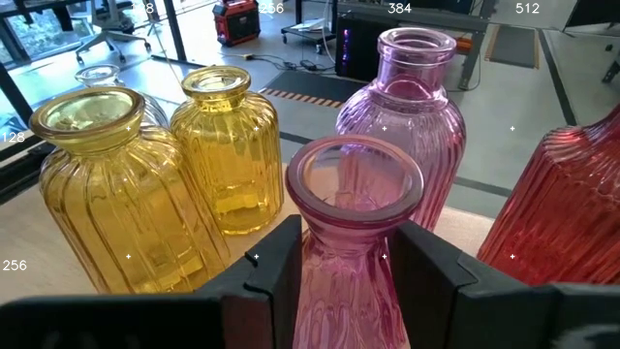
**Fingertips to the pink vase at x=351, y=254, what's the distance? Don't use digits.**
two centimetres

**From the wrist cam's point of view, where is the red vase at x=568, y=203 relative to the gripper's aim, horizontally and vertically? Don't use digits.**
right by nine centimetres, up by zero centimetres

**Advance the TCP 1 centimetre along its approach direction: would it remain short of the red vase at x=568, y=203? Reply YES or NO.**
YES

